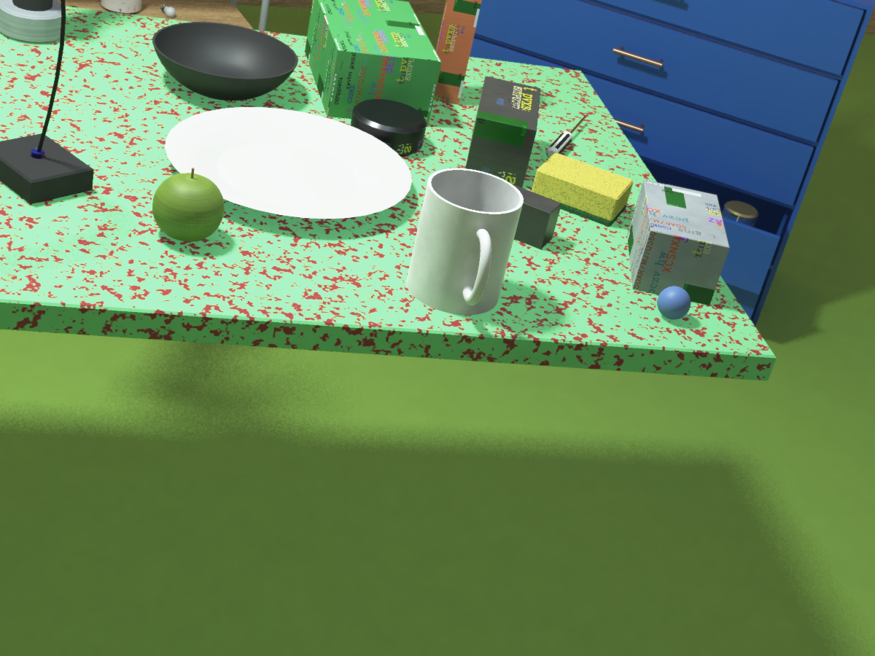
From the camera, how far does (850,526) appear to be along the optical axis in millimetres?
2515

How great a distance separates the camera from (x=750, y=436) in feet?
8.886

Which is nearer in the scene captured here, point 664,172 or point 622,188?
point 622,188

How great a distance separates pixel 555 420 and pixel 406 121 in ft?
3.819

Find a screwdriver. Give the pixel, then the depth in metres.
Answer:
(562,141), 1.652 metres

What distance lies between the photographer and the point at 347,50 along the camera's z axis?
1.577 m

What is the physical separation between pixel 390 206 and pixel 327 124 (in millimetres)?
198

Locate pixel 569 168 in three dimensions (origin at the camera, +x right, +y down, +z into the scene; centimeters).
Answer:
(14.6, -17.7, 153.7)

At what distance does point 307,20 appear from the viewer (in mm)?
4214

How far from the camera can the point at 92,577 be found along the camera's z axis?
202.7 centimetres

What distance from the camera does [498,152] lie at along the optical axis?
1533 millimetres

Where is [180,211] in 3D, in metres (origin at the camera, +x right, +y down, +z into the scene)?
(-0.233, -0.106, 1.263)

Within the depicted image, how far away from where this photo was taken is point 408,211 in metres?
1.447

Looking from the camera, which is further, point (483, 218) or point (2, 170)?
point (2, 170)

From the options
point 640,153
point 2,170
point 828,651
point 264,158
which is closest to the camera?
point 2,170

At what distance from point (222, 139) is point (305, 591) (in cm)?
85.1

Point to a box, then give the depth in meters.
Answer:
(370, 55), 1.585 meters

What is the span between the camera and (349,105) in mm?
1613

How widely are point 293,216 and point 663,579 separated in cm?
119.1
